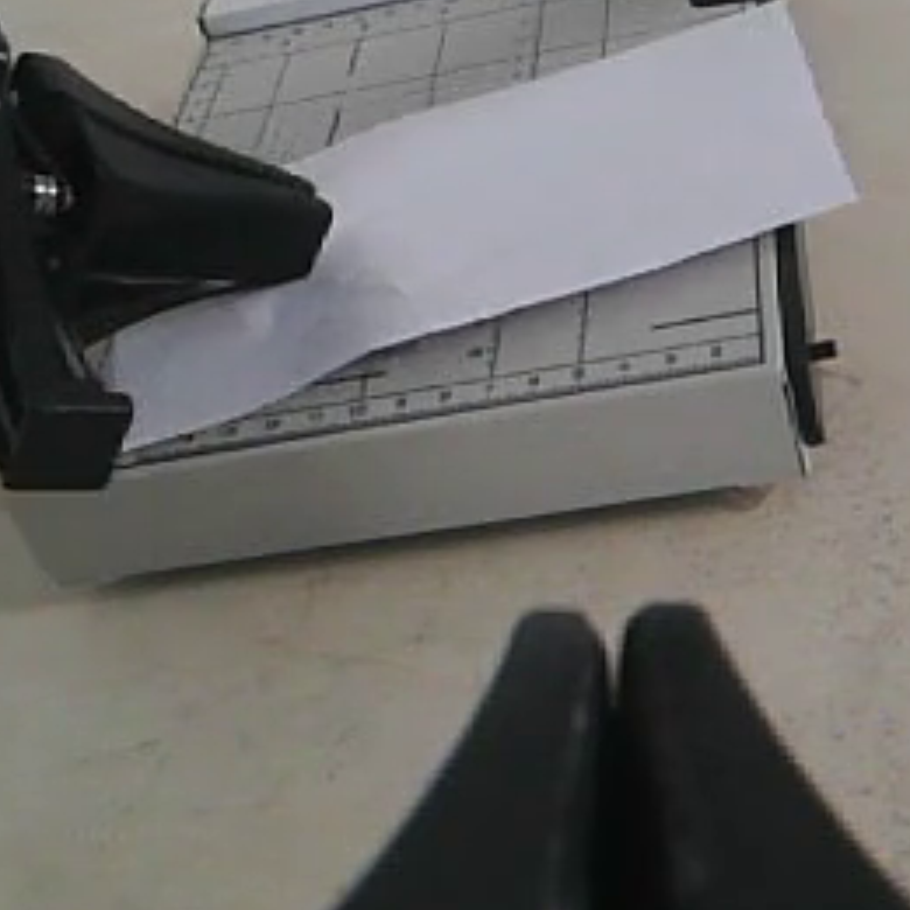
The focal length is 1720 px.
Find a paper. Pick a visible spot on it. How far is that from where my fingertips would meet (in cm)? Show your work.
Where the fingertips would meet: pixel (613, 729), depth ≈ 12.0 cm
Paper: pixel (663, 152), depth ≈ 42.9 cm
Forward = object depth - fingertip depth = 42.9 - 12.0 = 30.9 cm
Right of the fingertips ≈ 1.1 cm
Down from the fingertips ≈ -6.2 cm
Total distance = √(forward² + right² + down²) = √(30.9² + 1.1² + (-6.2)²) = 31.5 cm
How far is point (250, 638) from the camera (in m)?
0.385
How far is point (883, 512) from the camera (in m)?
0.368
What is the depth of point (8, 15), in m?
0.708
